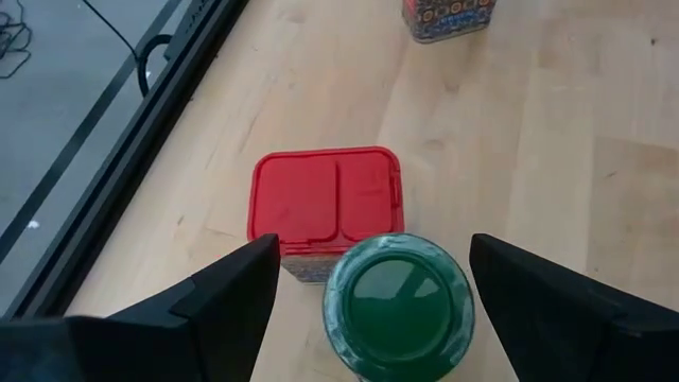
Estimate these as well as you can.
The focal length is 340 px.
[request] Give me the range from the camera to the green-lidded jar at (398,306). [cm] Reply in plain English.
[reply] Estimated at 9.8 cm.
[request] Which is at a greater distance from the camera, the red box at (323,207) or the point at (195,116)? Reply in plain English.
[reply] the point at (195,116)
[request] Of the two, the point at (440,150) and the point at (220,263), which one is farther back? Reply in plain English.
[reply] Probably the point at (440,150).
[request] For this image, determine the depth of the point at (403,28). [cm] Reply in plain English.
[reply] Approximately 28.6 cm.
[request] how far away is the point at (101,185) from the camera in this shot
[cm] Reply in plain English.
[reply] Depth: 23.5 cm.
[request] Distance of the point at (418,343) from the lens, in cm? Reply in plain English.
[reply] About 9.4 cm.
[request] Depth of the point at (555,153) from the viewer, in cm? Reply in plain English.
[reply] Roughly 22.7 cm.
